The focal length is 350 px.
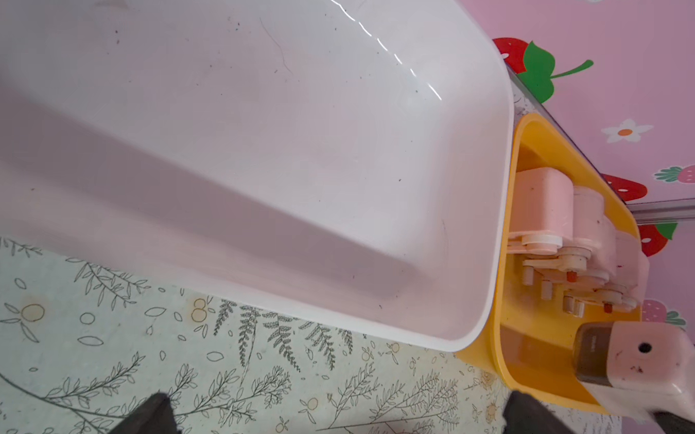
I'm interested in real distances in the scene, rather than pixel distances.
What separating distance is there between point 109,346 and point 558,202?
14.49 inches

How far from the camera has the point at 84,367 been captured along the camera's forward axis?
0.181 m

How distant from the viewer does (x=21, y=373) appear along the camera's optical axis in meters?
0.167

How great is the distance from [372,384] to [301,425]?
2.57 inches

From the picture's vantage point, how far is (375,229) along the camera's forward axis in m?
0.296

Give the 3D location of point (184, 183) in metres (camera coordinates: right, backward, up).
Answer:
(-0.101, -0.213, 0.019)

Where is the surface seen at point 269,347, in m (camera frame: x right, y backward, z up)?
(-0.054, -0.238, -0.084)

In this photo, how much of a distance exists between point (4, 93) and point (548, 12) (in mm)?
505

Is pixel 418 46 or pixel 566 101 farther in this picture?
pixel 566 101

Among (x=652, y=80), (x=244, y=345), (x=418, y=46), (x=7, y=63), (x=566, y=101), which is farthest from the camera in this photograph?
(x=566, y=101)

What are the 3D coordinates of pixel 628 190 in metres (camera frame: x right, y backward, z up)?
(0.556, -0.684, 0.051)

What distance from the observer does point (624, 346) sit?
292mm

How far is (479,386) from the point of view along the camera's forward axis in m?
0.364

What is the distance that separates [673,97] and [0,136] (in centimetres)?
69.6

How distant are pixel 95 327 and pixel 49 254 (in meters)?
0.043

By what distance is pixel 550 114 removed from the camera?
0.553 meters

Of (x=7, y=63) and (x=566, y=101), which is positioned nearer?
(x=7, y=63)

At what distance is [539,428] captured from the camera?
0.271 feet

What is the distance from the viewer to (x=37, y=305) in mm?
172

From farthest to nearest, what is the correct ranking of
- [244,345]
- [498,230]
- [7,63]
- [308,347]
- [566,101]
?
1. [566,101]
2. [498,230]
3. [308,347]
4. [244,345]
5. [7,63]

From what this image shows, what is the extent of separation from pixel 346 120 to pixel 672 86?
0.471 metres

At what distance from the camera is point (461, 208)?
12.51 inches

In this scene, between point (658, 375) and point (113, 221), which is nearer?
point (113, 221)
